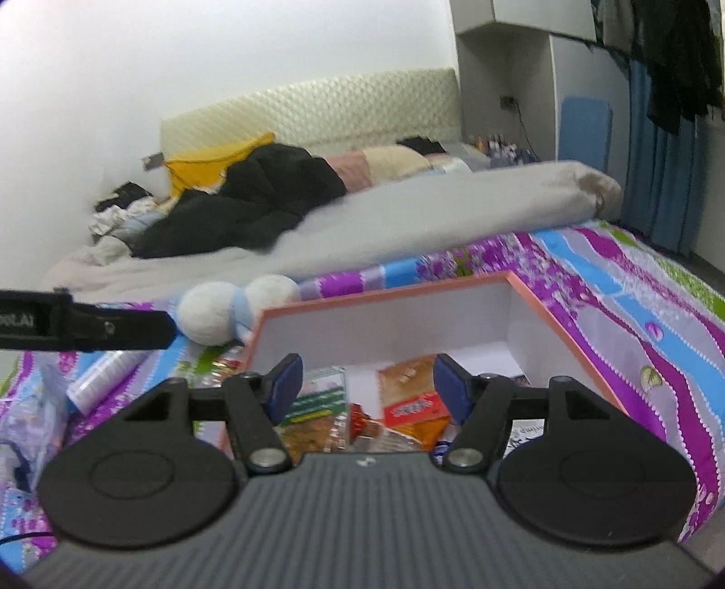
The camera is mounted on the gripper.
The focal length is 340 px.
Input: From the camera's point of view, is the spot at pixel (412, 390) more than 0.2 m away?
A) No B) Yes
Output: B) Yes
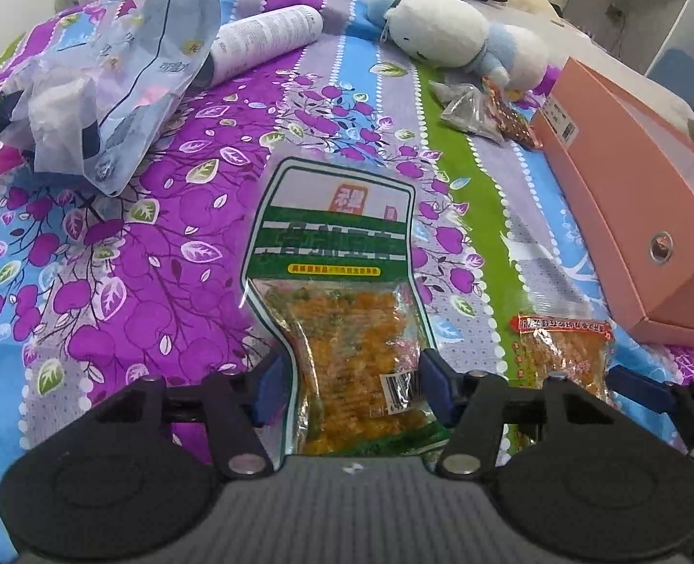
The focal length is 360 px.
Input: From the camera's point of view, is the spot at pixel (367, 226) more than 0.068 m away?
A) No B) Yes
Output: B) Yes
